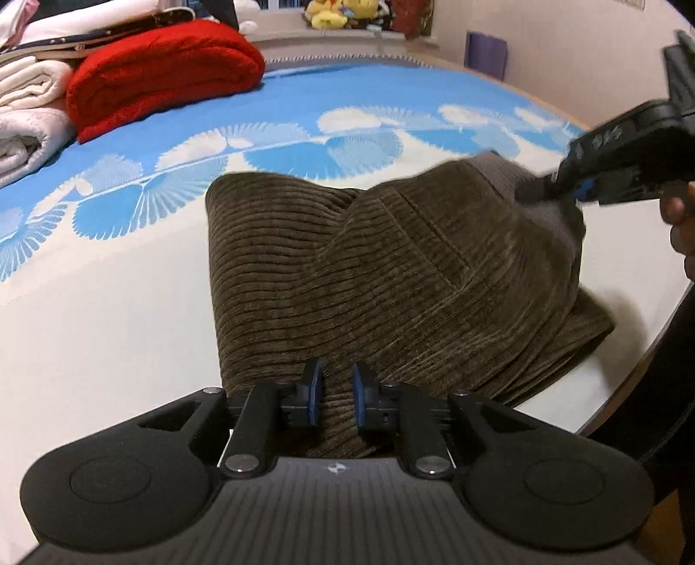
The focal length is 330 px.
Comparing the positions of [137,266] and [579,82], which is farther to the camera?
[579,82]

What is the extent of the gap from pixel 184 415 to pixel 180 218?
31.3 centimetres

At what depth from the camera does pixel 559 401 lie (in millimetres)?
177

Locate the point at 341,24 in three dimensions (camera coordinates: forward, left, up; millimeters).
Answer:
(1061, -9, 1174)

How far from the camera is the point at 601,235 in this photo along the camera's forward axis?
30.7cm

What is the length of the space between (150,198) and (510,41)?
162.9 centimetres

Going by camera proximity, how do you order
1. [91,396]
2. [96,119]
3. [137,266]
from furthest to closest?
[96,119] → [137,266] → [91,396]

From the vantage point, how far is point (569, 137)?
61.4 cm

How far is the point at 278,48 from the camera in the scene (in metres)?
1.043

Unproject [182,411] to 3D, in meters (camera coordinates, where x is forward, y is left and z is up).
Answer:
(0.082, 0.046, -0.035)

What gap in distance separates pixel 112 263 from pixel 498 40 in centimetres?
164.0

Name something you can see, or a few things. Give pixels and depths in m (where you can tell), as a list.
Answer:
- brown corduroy pants (391,270)
- folded red blanket (165,73): 0.598 m

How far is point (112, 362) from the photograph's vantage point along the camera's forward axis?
20.2cm

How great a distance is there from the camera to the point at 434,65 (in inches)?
44.22

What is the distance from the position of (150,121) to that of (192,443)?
2.851 feet

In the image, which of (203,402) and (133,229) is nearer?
(203,402)

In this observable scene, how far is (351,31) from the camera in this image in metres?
1.093

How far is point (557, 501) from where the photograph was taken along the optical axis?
1.60 inches
